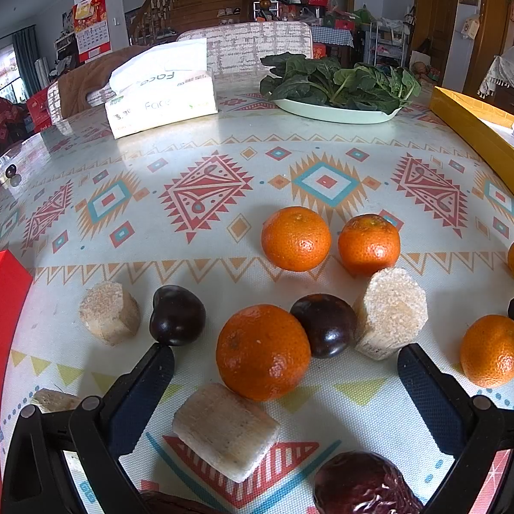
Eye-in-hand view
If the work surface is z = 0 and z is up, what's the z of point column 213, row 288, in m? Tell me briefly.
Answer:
It's 0.000 metres up.
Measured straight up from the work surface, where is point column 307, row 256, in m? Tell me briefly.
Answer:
It's 0.018 metres up.
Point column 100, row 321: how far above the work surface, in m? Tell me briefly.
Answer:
Its height is 0.018 metres.
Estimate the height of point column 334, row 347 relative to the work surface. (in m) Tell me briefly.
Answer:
It's 0.017 metres up.
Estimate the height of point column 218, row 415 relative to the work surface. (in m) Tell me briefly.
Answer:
Its height is 0.026 metres.
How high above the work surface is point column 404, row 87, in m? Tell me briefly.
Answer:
It's 0.047 metres up.
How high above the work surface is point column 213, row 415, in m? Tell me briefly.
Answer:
It's 0.026 metres up.
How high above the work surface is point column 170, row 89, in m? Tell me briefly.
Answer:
Its height is 0.047 metres.
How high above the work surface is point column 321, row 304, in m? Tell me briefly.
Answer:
Its height is 0.022 metres.
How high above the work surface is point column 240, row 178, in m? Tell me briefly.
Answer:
It's 0.000 metres up.
